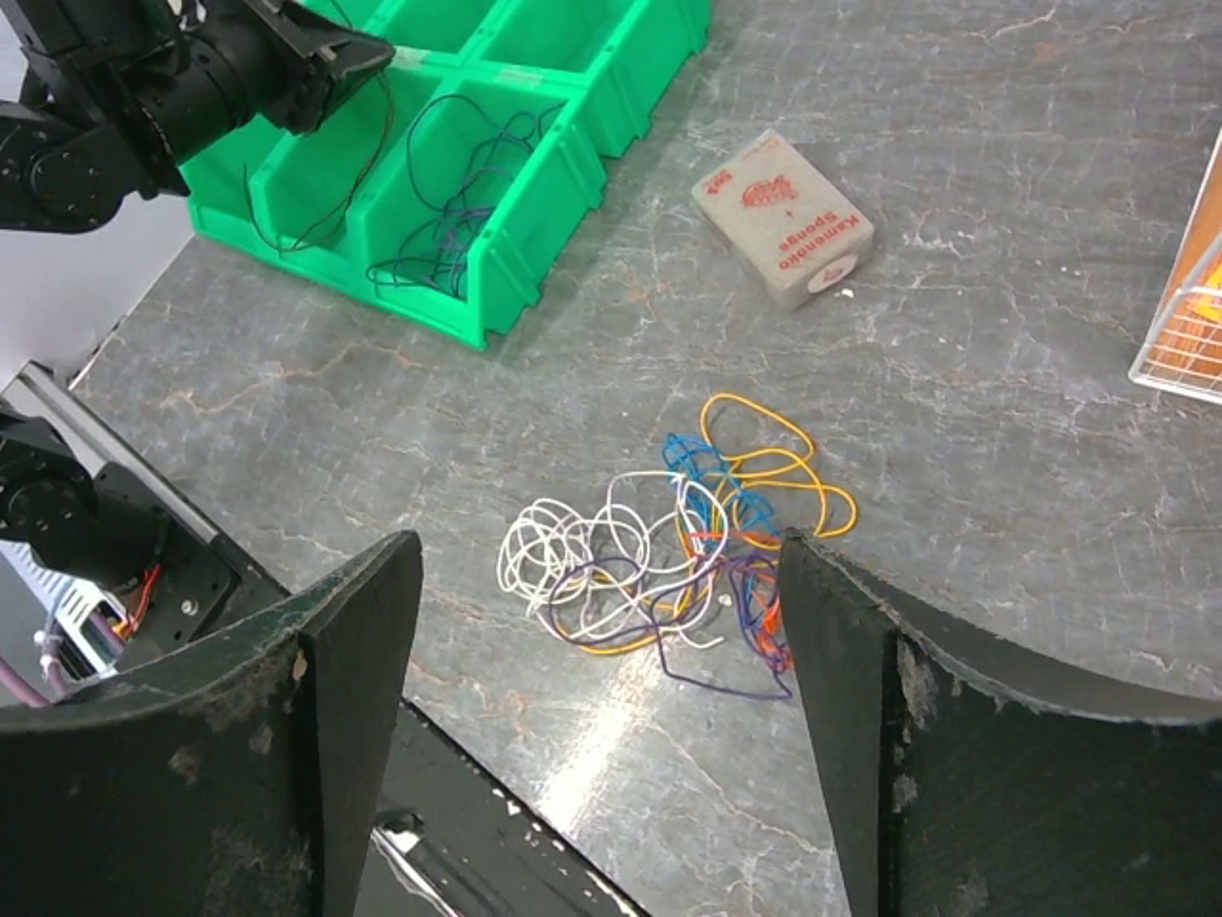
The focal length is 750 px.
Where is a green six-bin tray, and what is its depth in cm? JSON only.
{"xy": [569, 75], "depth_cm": 50.1}
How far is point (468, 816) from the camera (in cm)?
40.5
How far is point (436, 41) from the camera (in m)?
0.643
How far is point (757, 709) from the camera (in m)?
0.379
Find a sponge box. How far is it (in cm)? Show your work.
Pixel: (795, 230)
Opposite edges: (739, 255), (829, 181)
Apparent span = sqrt((829 - 739)**2 + (255 - 181)**2) = 117 px
True span ~ 7.2 cm
Depth = focal length * true span / apparent span = 750 * 7.2 / 117 = 46.2 cm
